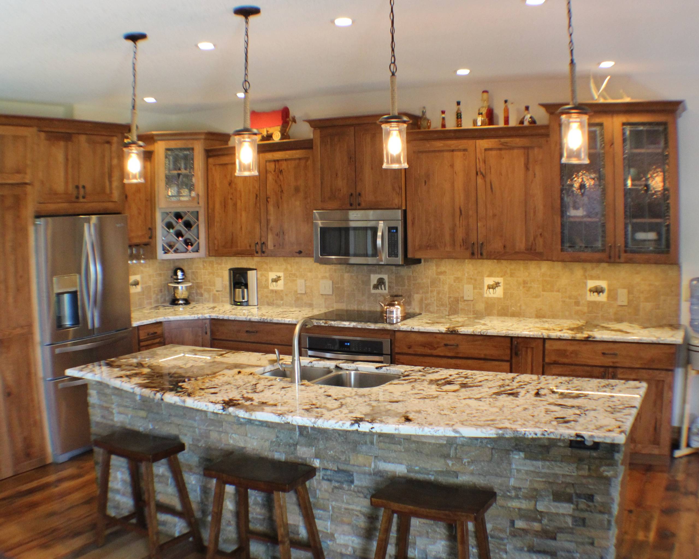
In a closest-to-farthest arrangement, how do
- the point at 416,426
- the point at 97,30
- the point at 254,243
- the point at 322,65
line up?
the point at 416,426
the point at 97,30
the point at 322,65
the point at 254,243

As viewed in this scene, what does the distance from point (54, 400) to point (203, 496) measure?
6.55 ft

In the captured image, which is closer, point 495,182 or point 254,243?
point 495,182

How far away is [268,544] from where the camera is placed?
298 centimetres

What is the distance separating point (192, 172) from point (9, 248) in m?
1.84

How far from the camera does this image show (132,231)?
5508 millimetres

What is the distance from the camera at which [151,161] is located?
565 cm

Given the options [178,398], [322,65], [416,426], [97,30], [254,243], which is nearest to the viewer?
[416,426]

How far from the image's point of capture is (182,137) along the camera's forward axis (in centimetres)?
568

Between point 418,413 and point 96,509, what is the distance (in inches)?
87.5

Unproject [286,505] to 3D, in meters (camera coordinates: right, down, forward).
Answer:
(-0.29, 1.03, 2.91)

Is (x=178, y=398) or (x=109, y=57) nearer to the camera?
(x=178, y=398)

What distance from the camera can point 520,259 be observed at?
15.2 ft

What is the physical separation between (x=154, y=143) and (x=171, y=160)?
198mm

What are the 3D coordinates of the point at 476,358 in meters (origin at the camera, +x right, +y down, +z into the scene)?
(0.89, 0.56, 4.46)

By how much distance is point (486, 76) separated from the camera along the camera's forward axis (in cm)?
463

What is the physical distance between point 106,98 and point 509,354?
376 cm

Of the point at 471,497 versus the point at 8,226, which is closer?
the point at 471,497

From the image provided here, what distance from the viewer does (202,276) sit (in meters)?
6.24

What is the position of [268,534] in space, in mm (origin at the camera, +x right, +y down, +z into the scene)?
(-378, 1188, 2959)

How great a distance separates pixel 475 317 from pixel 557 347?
832mm

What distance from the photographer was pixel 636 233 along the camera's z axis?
4309 mm

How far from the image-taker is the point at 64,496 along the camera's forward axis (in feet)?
13.2
